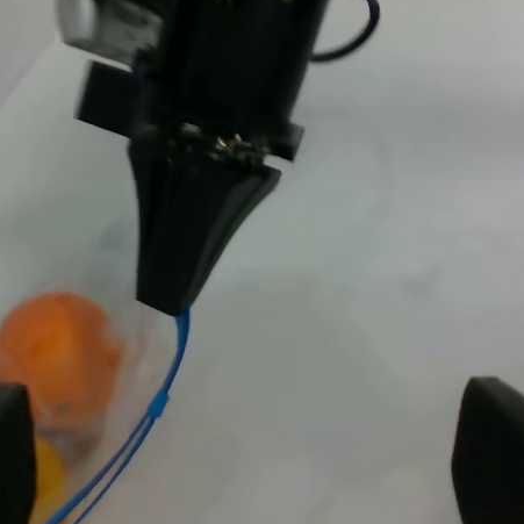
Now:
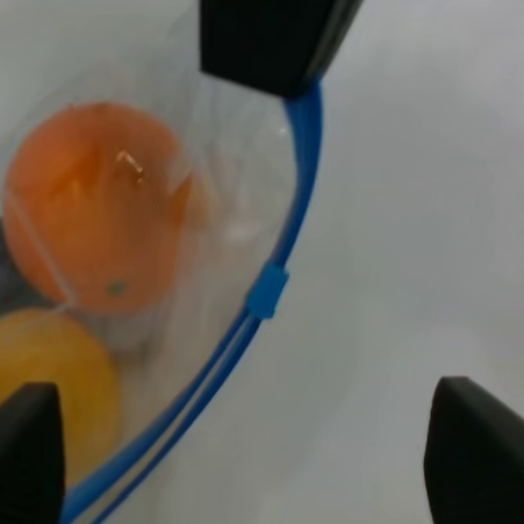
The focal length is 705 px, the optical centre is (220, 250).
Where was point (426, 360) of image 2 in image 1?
[285, 483]
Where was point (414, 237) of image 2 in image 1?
[284, 408]
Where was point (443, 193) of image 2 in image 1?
[302, 382]
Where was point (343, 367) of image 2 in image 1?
[238, 487]
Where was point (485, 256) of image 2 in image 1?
[322, 421]
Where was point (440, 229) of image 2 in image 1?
[299, 404]
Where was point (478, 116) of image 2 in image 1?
[325, 337]
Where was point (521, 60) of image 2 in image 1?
[350, 306]
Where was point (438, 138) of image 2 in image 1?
[303, 348]
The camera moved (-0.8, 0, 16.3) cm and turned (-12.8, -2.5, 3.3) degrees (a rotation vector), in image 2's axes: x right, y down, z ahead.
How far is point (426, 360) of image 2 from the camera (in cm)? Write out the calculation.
Same point in image 1: (285, 483)
Lens distortion: small
With the camera's turn undone = (285, 483) rotated by (12.8, 2.5, -3.3) degrees = (321, 314)
Shift in x = 321 - 426 = -105 px
Pixels from centre = 321 - 220 = 101 px
Depth = (focal length * move right - pixels from centre * move ahead) / shift = (705 * (-0.8) - 101 * 16.3) / (-105) = (-564 - 1646.3) / (-105) = -2210.3 / (-105) = 21.1 cm
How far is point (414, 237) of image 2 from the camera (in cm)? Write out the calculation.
Same point in image 1: (284, 408)
Lens distortion: small
With the camera's turn undone = (284, 408) rotated by (12.8, 2.5, -3.3) degrees = (318, 244)
Shift in x = 318 - 414 = -96 px
Pixels from centre = 318 - 220 = 98 px
Depth = (focal length * move right - pixels from centre * move ahead) / shift = (705 * (-0.8) - 98 * 16.3) / (-96) = (-564 - 1597.4) / (-96) = -2161.4 / (-96) = 22.5 cm
